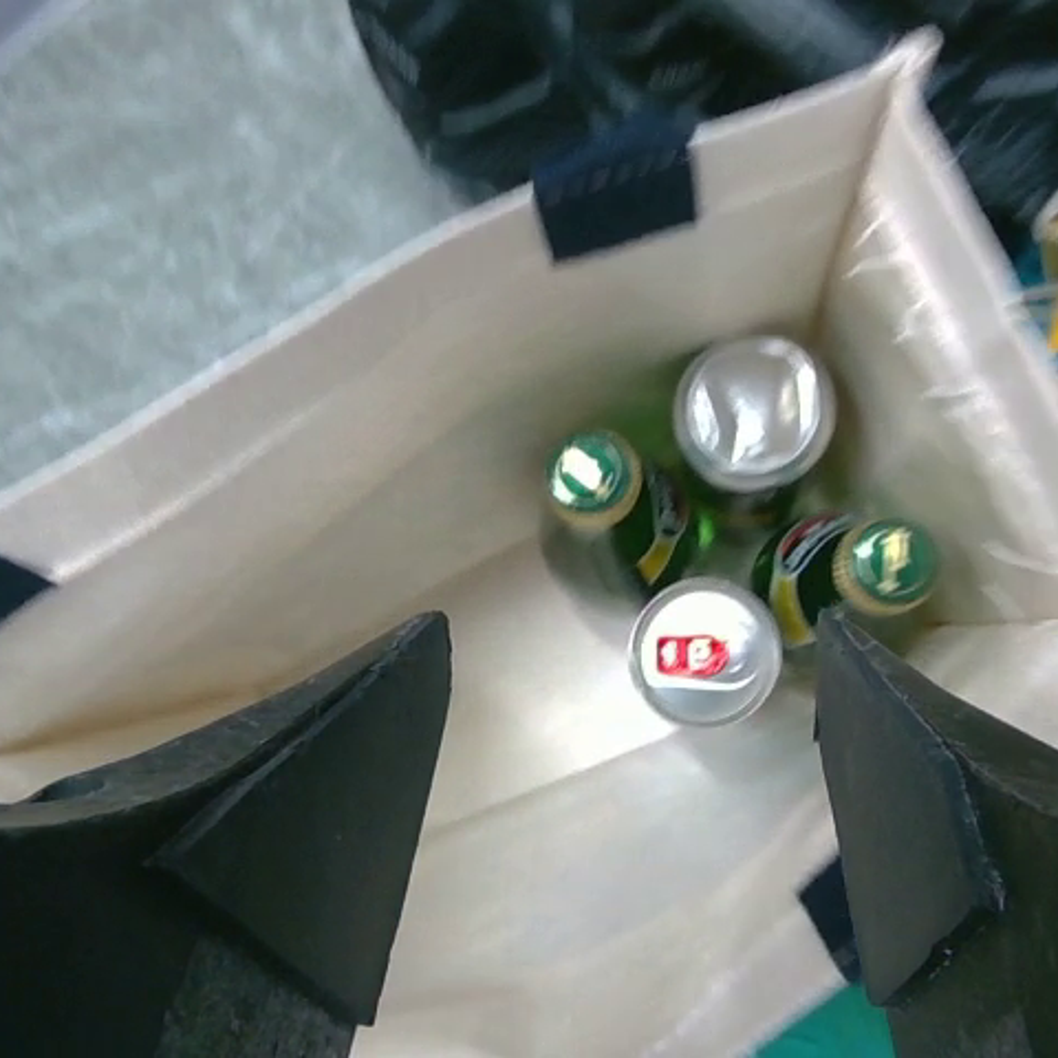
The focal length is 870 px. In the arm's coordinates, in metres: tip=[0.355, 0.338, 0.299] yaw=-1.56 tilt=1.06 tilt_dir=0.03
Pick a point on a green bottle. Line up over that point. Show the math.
Green bottle: at (609, 494)
Where the gripper would land: (665, 658)
Error right in the picture ≈ -0.014 m
Error up in the picture ≈ 0.045 m
Picture right, in the arm's axes = (cos(yaw), sin(yaw)) = (cos(-1.56), sin(-1.56)) = (0.011, -1.000)
Picture up, in the arm's axes = (-sin(yaw), cos(yaw)) = (1.000, 0.011)
Move = error right · picture right + error up · picture up = -0.014 · (0.011, -1.000) + 0.045 · (1.000, 0.011) = (0.045, 0.014) m
Target = tip + move = (0.355, 0.338) + (0.045, 0.014) = (0.400, 0.352) m
Distance to move = √(0.045² + 0.014²) = 0.047 m
Lined up already (within 0.02 m)? 0.047 ≥ 0.02, so no
